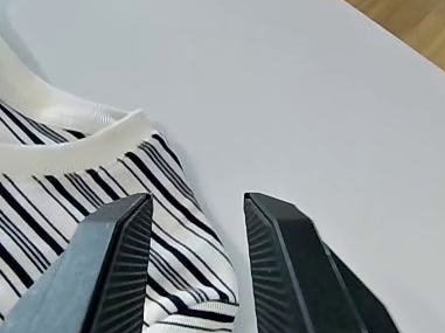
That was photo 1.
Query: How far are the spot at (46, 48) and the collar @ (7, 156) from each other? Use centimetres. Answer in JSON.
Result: {"value_cm": 7.6}
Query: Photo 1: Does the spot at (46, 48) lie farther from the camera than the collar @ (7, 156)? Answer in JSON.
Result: {"value": true}
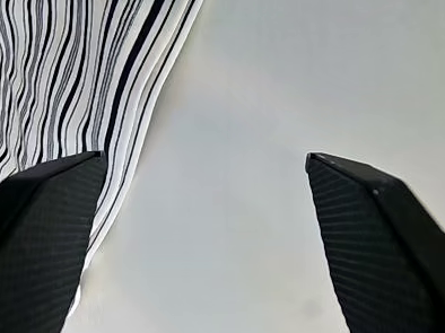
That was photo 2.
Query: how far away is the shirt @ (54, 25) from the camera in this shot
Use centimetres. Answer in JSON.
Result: {"value_cm": 19.3}
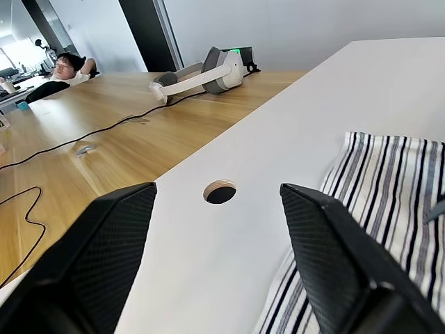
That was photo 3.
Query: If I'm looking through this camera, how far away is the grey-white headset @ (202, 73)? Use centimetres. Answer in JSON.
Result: {"value_cm": 55.4}
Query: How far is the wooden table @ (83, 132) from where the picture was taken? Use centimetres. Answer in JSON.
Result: {"value_cm": 64.3}
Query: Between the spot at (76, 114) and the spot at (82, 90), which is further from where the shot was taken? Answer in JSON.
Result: {"value": "spot at (82, 90)"}
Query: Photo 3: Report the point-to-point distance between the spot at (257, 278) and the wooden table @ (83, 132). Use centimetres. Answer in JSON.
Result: {"value_cm": 68.2}
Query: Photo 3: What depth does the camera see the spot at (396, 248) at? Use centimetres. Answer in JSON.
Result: {"value_cm": 18.8}
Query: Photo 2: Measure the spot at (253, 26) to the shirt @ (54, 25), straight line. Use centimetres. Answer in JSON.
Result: {"value_cm": 13.0}
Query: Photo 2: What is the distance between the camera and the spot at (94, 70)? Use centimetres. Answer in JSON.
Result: {"value_cm": 18.1}
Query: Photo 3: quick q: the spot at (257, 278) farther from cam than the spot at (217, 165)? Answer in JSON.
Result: {"value": false}
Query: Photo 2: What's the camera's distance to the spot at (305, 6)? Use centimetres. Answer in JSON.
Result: {"value_cm": 11.5}
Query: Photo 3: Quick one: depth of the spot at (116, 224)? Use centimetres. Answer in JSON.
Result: {"value_cm": 6.8}
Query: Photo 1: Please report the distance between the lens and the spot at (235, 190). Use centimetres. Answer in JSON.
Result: {"value_cm": 19.1}
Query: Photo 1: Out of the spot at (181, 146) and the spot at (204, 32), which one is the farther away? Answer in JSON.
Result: {"value": "spot at (204, 32)"}
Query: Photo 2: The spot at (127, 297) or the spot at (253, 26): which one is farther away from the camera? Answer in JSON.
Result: {"value": "spot at (127, 297)"}
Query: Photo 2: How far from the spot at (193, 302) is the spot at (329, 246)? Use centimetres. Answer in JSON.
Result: {"value_cm": 12.8}
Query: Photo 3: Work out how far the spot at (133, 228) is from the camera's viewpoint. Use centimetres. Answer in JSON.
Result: {"value_cm": 7.9}
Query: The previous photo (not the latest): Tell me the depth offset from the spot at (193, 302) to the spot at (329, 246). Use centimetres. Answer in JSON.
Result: {"value_cm": -10.6}
